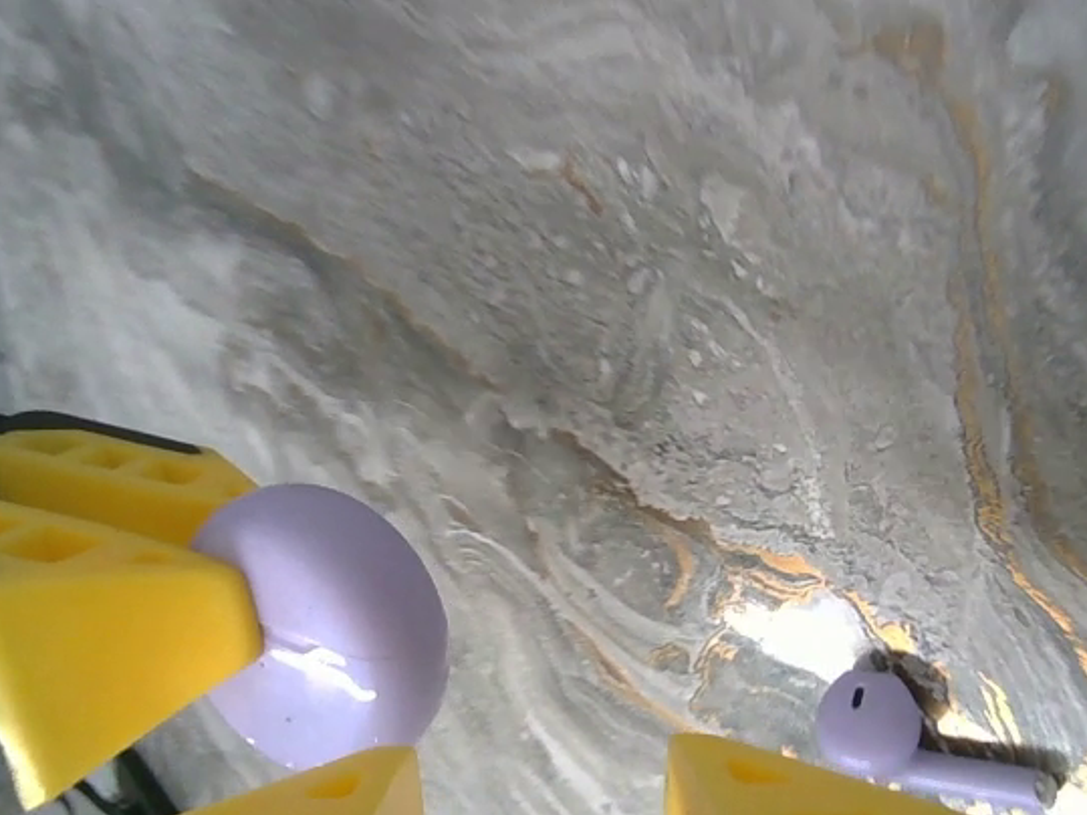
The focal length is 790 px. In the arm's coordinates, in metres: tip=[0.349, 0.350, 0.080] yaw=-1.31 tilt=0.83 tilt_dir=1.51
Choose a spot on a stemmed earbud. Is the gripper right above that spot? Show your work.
Stemmed earbud: pixel (870, 723)
Spot straight below the gripper: (799, 624)
Gap right in the image ≈ 0.017 m
Gap up in the image ≈ -0.009 m
Image right, in the arm's axes = (cos(yaw), sin(yaw)) = (cos(-1.31), sin(-1.31)) = (0.258, -0.966)
Image up, in the arm's axes = (-sin(yaw), cos(yaw)) = (0.966, 0.258)
Move = gap right * image right + gap up * image up = 0.017 * (0.258, -0.966) + (-0.009) * (0.966, 0.258) = (-0.004, -0.019) m
New position = tip + move = (0.349, 0.350) + (-0.004, -0.019) = (0.345, 0.331) m
Distance to move = sqrt((-0.004)^2 + (-0.019)^2) = 0.019 m
Lined up (within 0.02 m)? 0.019 < 0.02, so yes
